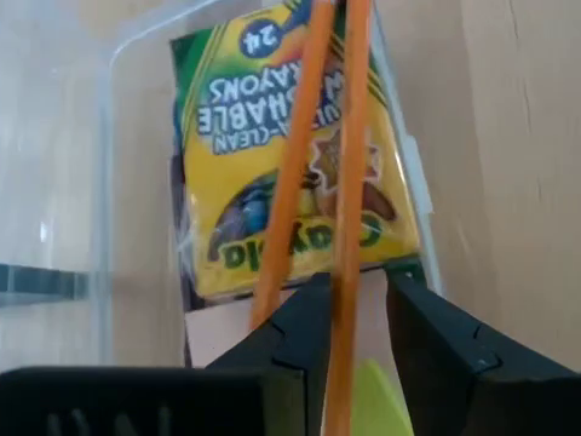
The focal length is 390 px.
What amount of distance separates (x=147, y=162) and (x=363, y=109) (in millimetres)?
132

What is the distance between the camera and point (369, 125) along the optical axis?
119mm

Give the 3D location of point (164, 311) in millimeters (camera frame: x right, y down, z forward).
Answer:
(-57, 42, 179)

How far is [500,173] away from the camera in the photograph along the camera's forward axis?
0.135 metres

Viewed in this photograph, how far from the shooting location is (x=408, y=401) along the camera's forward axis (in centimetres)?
8.2

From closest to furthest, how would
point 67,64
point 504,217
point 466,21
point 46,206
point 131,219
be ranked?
point 504,217
point 466,21
point 131,219
point 46,206
point 67,64

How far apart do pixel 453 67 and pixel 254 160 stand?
8.9 cm

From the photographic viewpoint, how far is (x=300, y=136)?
12.1 cm

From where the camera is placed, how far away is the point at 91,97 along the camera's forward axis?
0.239 m

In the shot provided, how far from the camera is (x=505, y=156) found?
136 millimetres

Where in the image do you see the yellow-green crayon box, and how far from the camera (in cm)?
[239, 166], 13.1 cm

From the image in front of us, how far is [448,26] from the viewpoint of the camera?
15.7 cm

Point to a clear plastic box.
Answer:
(104, 183)

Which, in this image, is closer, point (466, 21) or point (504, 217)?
point (504, 217)

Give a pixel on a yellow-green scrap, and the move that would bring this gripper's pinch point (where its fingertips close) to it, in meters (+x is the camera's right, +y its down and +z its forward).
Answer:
(381,394), offset (0.008, 0.028, -0.004)

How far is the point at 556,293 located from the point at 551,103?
0.220 feet

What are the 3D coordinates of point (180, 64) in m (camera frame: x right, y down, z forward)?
(-0.041, -0.058, 0.150)

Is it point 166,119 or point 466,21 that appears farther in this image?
point 166,119

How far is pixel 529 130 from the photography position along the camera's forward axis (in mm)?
134

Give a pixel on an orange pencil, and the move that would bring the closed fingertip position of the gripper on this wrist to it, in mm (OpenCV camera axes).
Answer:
[281,229], offset (-19, -17, 8)

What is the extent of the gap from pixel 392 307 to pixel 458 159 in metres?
0.077
